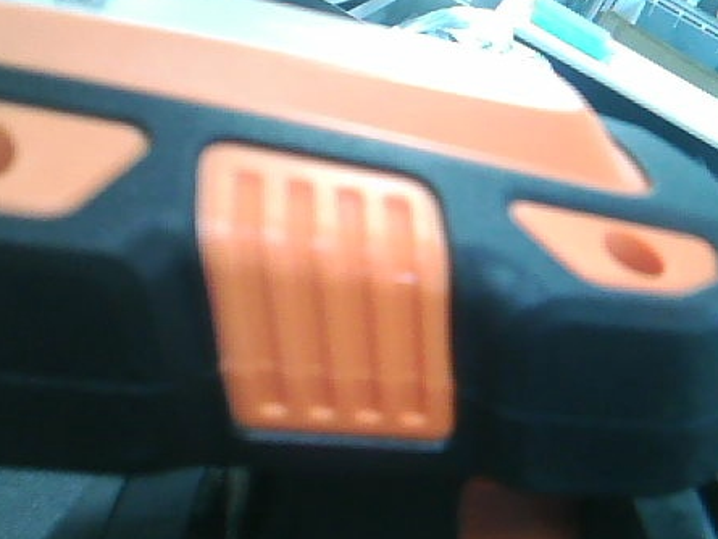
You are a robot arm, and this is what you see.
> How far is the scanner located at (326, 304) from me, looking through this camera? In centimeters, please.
About 5.8 cm.
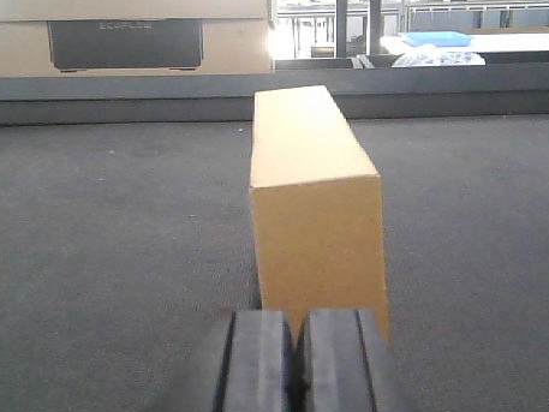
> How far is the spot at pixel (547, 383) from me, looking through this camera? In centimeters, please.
About 34.8 cm.
